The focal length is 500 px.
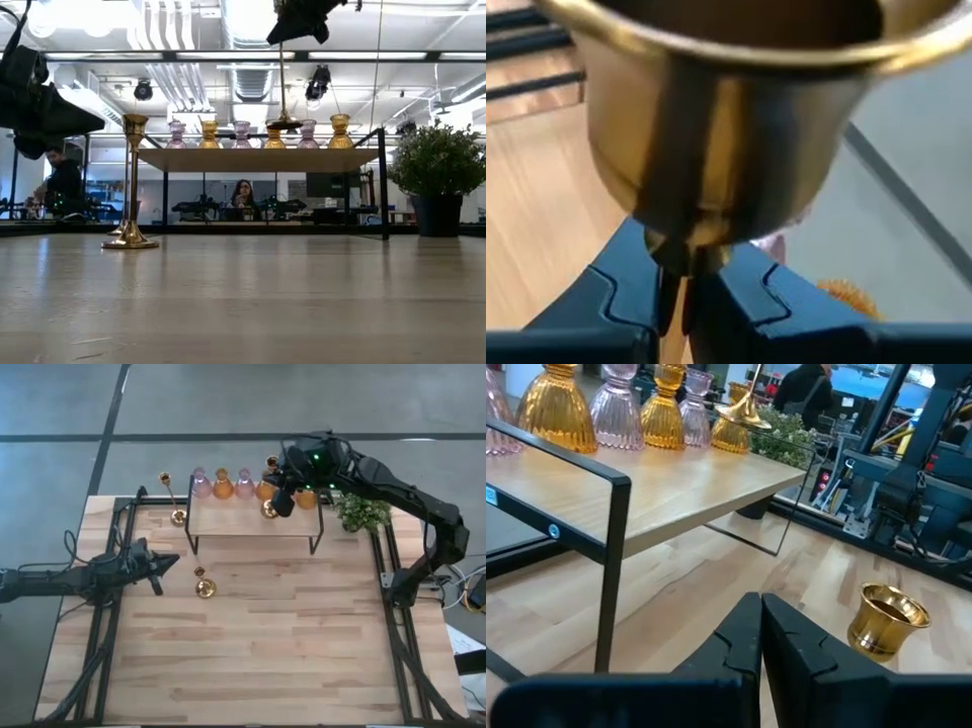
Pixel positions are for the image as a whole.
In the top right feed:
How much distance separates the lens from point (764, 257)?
8.1cm

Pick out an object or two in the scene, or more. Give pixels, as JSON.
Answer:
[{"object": "thin stem", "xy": [669, 254]}, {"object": "gold candlestick", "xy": [757, 25]}]

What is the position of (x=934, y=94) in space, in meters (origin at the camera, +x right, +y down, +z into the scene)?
(0.797, -0.353, 2.146)

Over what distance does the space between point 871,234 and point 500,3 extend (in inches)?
51.99

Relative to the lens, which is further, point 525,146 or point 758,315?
point 525,146

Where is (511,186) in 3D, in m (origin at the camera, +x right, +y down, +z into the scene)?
(-0.153, 0.004, 0.334)

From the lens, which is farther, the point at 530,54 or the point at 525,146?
the point at 530,54

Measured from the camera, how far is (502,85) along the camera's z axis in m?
0.568

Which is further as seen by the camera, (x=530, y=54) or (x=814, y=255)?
(x=814, y=255)

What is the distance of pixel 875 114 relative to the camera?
199.4cm

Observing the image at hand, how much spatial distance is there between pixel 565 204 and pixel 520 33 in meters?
0.382

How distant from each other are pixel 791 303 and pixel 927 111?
215.9 cm

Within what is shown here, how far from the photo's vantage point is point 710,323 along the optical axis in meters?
0.080

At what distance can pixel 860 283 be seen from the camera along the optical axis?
60.56 inches

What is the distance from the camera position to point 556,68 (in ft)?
1.996

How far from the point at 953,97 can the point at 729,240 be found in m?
2.294

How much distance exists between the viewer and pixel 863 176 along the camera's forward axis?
1790mm

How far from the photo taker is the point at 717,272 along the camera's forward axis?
0.253 ft
